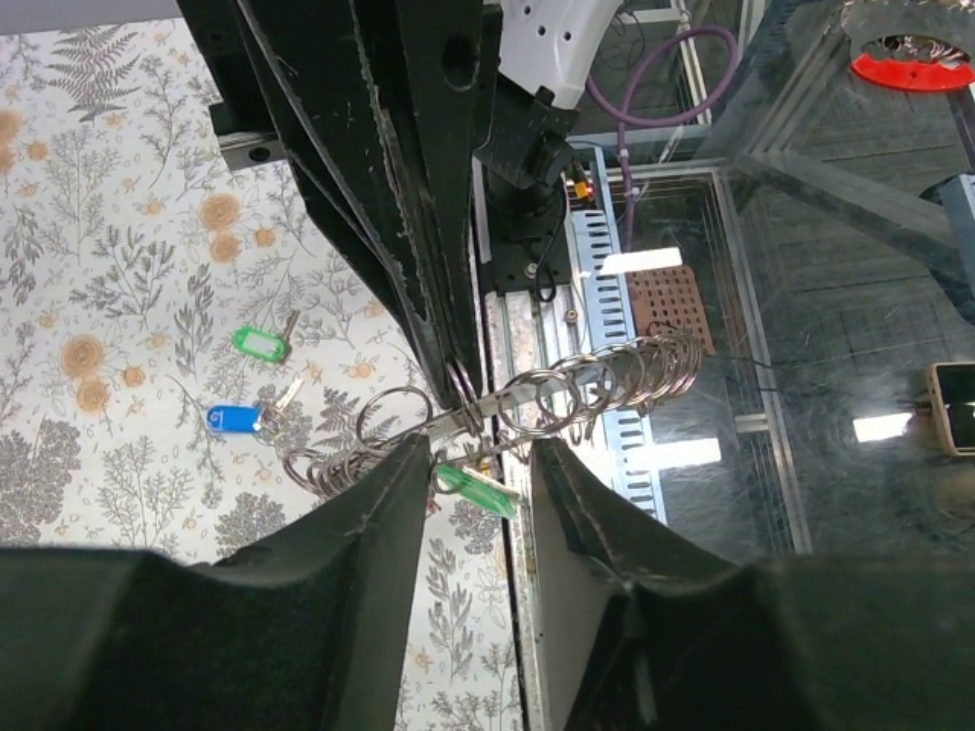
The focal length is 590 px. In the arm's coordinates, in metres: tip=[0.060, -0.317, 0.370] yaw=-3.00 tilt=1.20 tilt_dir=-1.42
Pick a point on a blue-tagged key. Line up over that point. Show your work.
Blue-tagged key: pixel (229, 419)
Going straight down, the gripper lands at: (487, 532)
Offset right in the image ≈ -0.220 m
Offset up in the image ≈ 0.091 m
Image right, in the arm's axes = (cos(yaw), sin(yaw)) = (cos(-3.00), sin(-3.00)) = (-0.990, -0.141)
Image up, in the arm's axes = (-sin(yaw), cos(yaw)) = (0.141, -0.990)
Move = offset right * image right + offset up * image up = -0.220 * (-0.990, -0.141) + 0.091 * (0.141, -0.990) = (0.231, -0.059) m
New position = tip + move = (0.060, -0.317) + (0.231, -0.059) = (0.291, -0.376) m
Length of the move = sqrt(0.231^2 + (-0.059)^2) = 0.238 m
Lined up to begin with (within 0.02 m)? 0.238 >= 0.02, so no
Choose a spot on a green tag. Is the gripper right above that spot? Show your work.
Green tag: pixel (252, 341)
Going straight down, the gripper lands at: (487, 532)
Offset right in the image ≈ -0.212 m
Offset up in the image ≈ 0.165 m
Image right, in the arm's axes = (cos(yaw), sin(yaw)) = (cos(-3.00), sin(-3.00)) = (-0.990, -0.141)
Image up, in the arm's axes = (-sin(yaw), cos(yaw)) = (0.141, -0.990)
Move = offset right * image right + offset up * image up = -0.212 * (-0.990, -0.141) + 0.165 * (0.141, -0.990) = (0.233, -0.133) m
New position = tip + move = (0.060, -0.317) + (0.233, -0.133) = (0.293, -0.450) m
Length of the move = sqrt(0.233^2 + (-0.133)^2) = 0.268 m
Lined up (within 0.02 m)? 0.268 >= 0.02, so no
